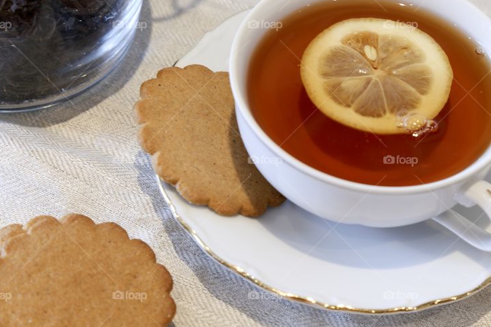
I want to know how far the amber tea liquid is from the camera. Roughly is fine.
38 centimeters.
how wide is the lemon slice, more than 4 centimeters?
Yes.
